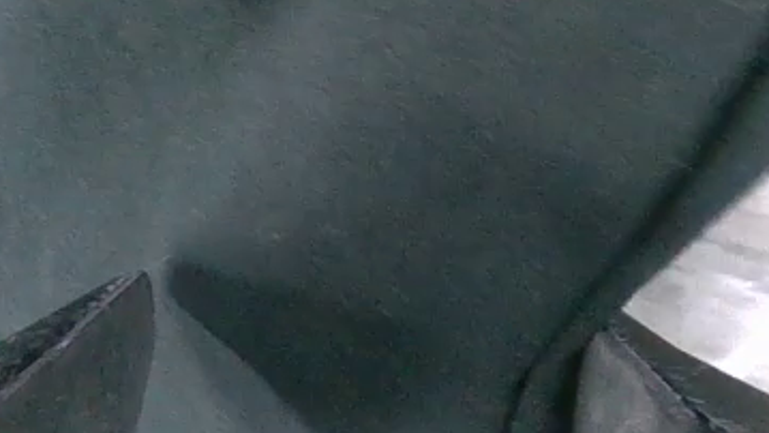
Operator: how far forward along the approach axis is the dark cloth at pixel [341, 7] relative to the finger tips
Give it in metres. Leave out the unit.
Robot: 0.024
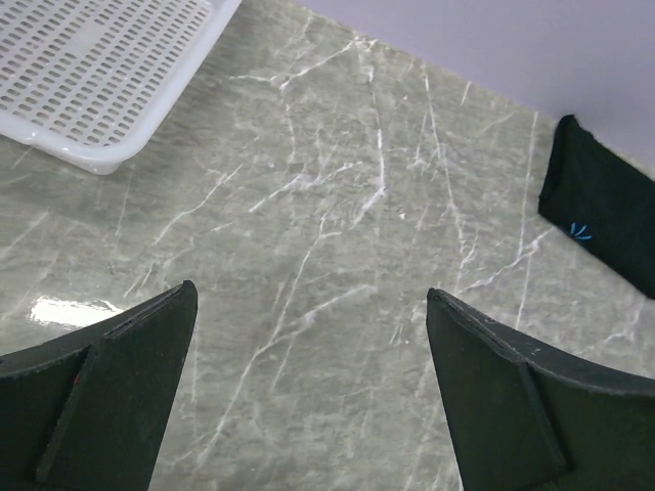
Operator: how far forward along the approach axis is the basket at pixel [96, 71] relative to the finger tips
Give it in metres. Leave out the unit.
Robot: 0.322
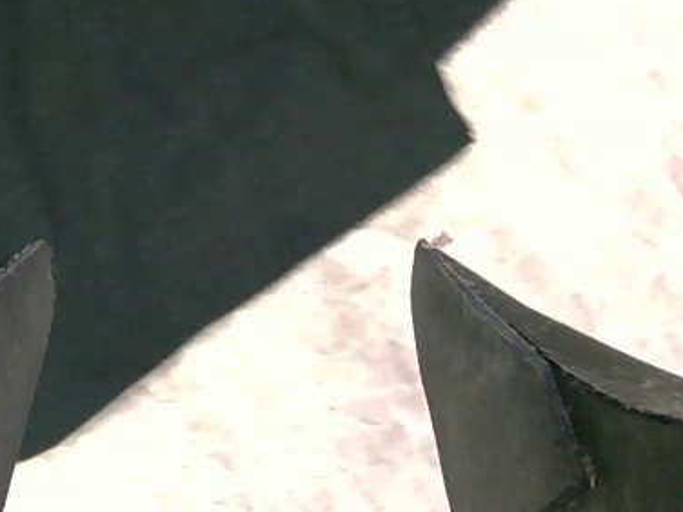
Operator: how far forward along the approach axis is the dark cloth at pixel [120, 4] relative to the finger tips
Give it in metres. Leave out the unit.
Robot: 0.140
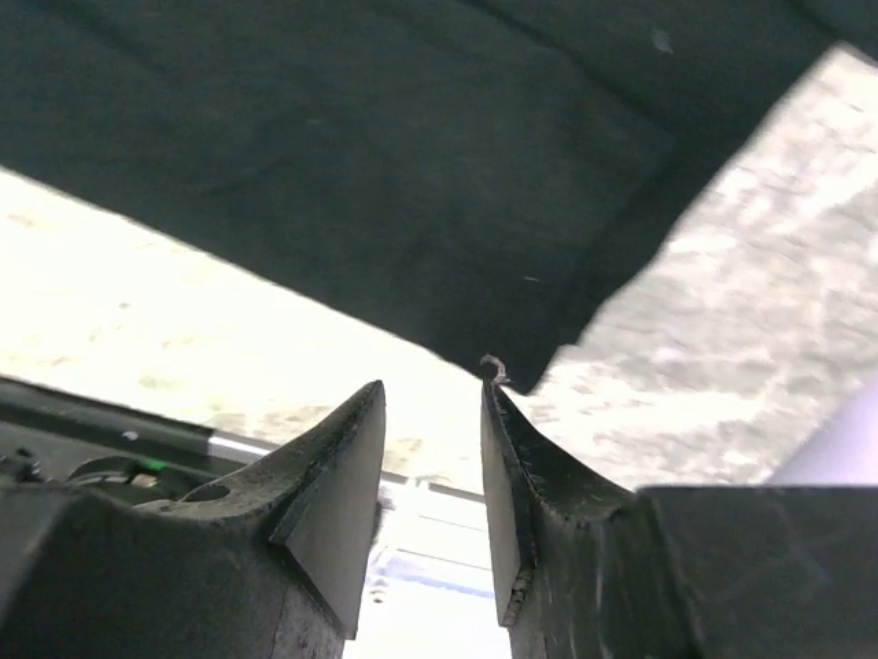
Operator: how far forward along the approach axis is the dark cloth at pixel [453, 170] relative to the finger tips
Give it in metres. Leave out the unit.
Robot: 0.055
